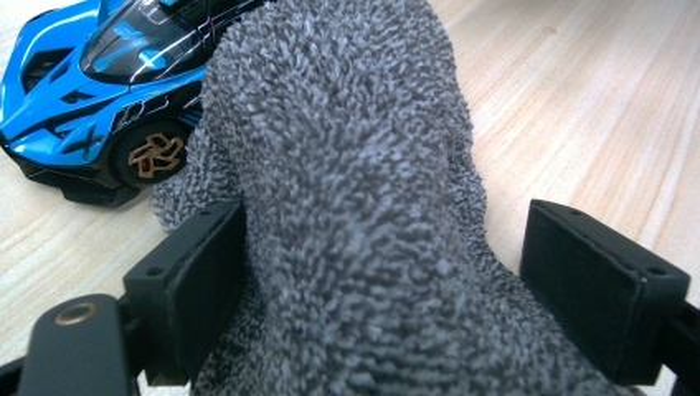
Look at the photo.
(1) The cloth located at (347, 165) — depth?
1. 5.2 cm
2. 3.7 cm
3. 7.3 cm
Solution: 1. 5.2 cm
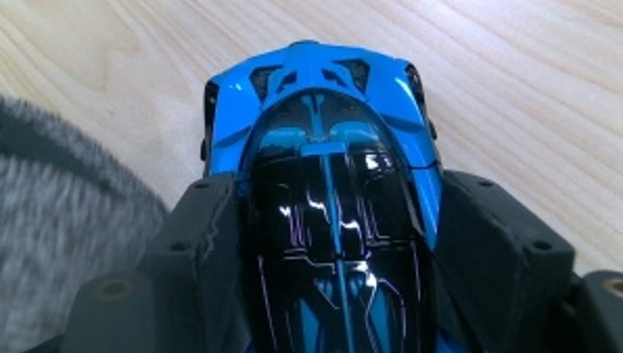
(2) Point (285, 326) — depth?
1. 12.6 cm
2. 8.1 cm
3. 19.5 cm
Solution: 2. 8.1 cm
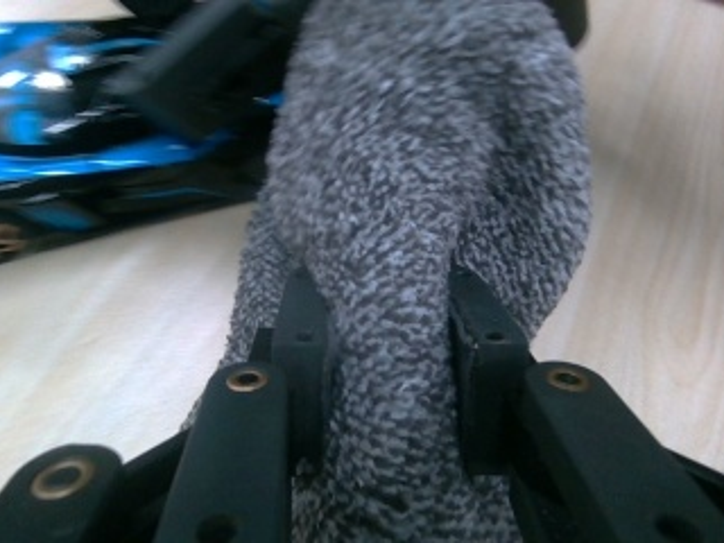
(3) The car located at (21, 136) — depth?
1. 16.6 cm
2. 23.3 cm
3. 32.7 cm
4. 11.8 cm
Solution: 4. 11.8 cm
